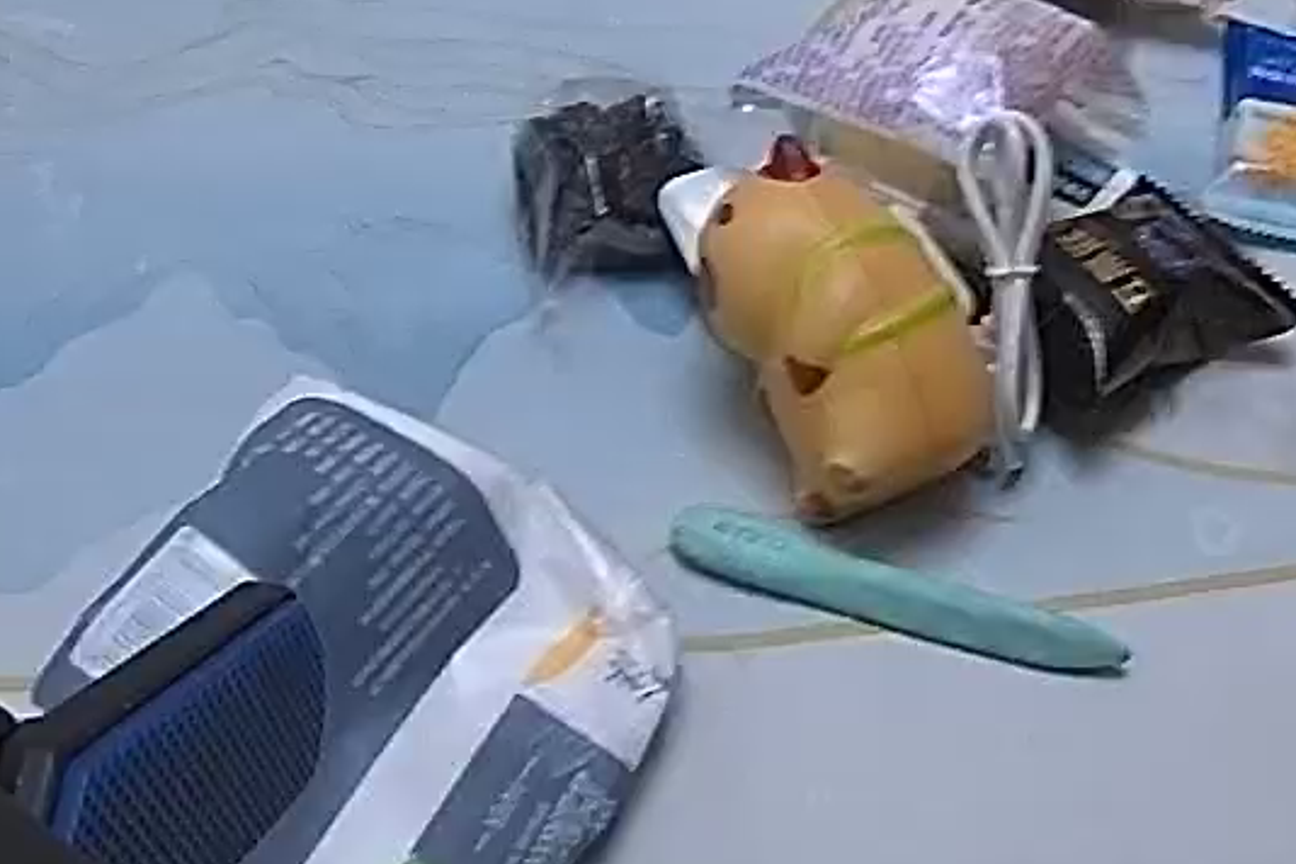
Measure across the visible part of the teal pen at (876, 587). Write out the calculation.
True span ≈ 9.7 cm
Endpoints: (670, 527), (1126, 661)
Apparent span = √((1126 - 670)² + (661 - 527)²) = 475 px
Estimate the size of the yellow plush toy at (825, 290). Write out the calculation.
True span ≈ 7.3 cm
Endpoints: (764, 165), (921, 483)
Apparent span = √((921 - 764)² + (483 - 165)²) = 355 px
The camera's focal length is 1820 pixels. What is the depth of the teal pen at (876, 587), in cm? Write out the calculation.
Distance from the camera = focal length × true span / apparent span = 1820 × 9.7 / 475 = 37.2 cm
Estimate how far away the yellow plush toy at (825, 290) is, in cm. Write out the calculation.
Distance from the camera = focal length × true span / apparent span = 1820 × 7.3 / 355 = 37.4 cm
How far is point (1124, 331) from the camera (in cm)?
39.7
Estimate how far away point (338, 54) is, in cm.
49.6
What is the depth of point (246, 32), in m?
0.500
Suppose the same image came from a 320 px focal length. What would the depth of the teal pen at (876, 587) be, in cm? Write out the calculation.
Distance from the camera = focal length × true span / apparent span = 320 × 9.7 / 475 = 6.5 cm
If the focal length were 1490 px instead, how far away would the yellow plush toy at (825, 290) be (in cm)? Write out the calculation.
Distance from the camera = focal length × true span / apparent span = 1490 × 7.3 / 355 = 30.6 cm
